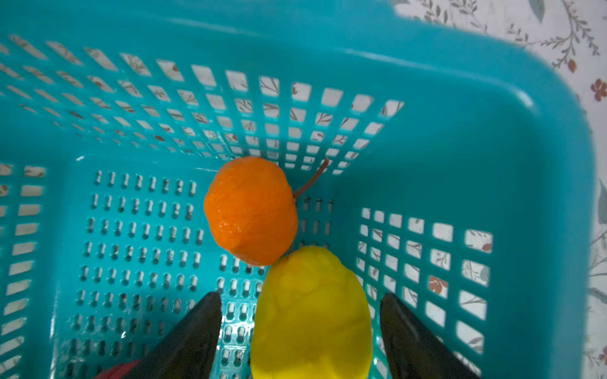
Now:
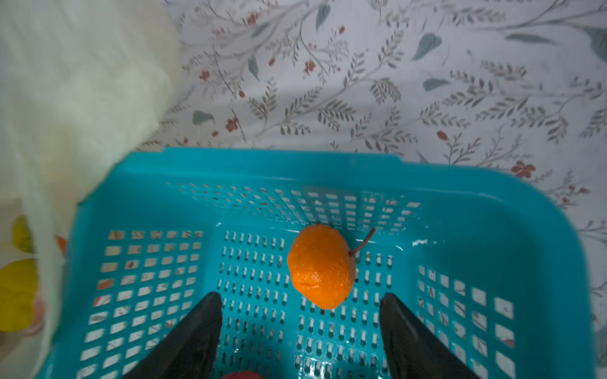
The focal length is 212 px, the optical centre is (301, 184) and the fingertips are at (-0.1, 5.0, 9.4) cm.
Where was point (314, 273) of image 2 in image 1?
[248, 219]
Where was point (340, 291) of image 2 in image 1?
[282, 242]
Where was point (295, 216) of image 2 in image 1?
[212, 145]
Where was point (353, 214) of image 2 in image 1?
[297, 135]
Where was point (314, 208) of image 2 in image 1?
[241, 125]
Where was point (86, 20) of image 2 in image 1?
out of view
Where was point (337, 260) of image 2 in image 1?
[282, 200]
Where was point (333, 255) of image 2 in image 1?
[276, 195]
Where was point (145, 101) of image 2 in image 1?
out of view
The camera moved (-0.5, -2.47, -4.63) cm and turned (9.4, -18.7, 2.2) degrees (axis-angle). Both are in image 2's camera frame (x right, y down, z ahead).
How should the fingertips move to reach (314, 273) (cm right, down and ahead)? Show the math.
In image 1: (248, 219)
Lens distortion: small, but non-square pixels can throw off triangulation
Estimated depth ≈ 14.4 cm
Right of the camera ≈ 0.9 cm
Down from the camera ≈ 5.7 cm
From the fingertips = (right, down, depth) − fingertips = (0.9, 5.7, 14.4) − (-0.1, 5.0, 9.4) = (1.0, 0.7, 5.0) cm
Between the fingers? no
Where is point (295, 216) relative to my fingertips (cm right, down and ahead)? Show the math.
In image 1: (212, 145)
Lens distortion: small, but non-square pixels can throw off triangulation
Estimated depth ≈ 17.4 cm
Right of the camera = (x − centre x) × depth ÷ focal length = (295 − 301) × 17.4 ÷ 212 = -0.5 cm
Down from the camera = (y − centre y) × depth ÷ focal length = (216 − 184) × 17.4 ÷ 212 = 2.6 cm
From the fingertips = (right, down, depth) − fingertips = (-0.5, 2.6, 17.4) − (-0.1, 5.0, 9.4) = (-0.4, -2.4, 8.0) cm
Between the fingers? no
